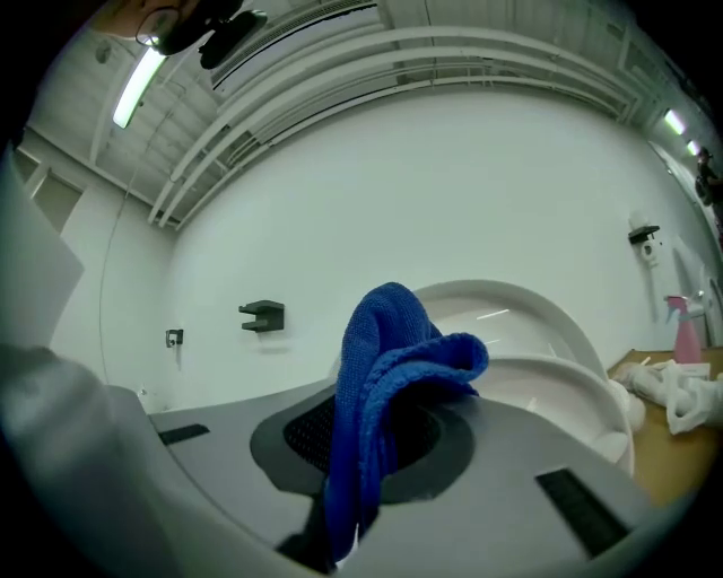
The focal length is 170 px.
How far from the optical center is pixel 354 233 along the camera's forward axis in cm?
65.0

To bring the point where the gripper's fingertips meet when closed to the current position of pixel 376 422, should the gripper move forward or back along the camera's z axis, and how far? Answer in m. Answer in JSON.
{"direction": "back", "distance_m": 0.040}

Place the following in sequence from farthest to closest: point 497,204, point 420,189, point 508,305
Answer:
point 420,189, point 497,204, point 508,305

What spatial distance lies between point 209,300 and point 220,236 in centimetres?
53.4

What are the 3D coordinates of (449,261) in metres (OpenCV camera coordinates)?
(0.271, -0.094, 0.508)

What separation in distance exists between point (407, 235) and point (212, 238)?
1.55 metres

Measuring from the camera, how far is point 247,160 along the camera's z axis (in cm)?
121.1

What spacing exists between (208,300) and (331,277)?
3.189 ft

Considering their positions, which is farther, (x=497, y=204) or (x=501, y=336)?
(x=497, y=204)

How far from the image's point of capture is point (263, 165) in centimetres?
119.1

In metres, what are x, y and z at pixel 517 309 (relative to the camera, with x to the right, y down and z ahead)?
(0.193, 0.024, 0.171)

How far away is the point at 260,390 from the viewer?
60.3cm

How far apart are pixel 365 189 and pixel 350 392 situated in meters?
0.81

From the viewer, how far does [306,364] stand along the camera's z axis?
22.23 inches

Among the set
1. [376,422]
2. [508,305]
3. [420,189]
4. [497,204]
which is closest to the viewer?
[376,422]

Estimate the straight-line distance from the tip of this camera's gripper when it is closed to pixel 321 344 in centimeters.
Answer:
50.0

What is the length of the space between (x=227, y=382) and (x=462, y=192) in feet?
4.57

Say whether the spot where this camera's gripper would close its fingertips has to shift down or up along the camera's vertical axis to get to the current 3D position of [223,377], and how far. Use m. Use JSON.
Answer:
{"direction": "down", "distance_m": 0.412}

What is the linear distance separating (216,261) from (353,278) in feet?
3.66

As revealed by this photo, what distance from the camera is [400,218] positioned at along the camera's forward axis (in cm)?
60.5

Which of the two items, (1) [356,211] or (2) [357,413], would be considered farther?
(1) [356,211]

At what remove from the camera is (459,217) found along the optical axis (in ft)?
1.76

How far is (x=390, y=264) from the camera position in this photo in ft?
1.86

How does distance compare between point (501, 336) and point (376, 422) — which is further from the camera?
point (501, 336)

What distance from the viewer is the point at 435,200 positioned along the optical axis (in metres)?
0.58

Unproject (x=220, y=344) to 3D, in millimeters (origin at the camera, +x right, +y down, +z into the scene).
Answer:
(-794, 300, 757)

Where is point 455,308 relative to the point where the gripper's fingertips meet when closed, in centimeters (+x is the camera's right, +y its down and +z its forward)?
(13.0, -2.9, 10.7)
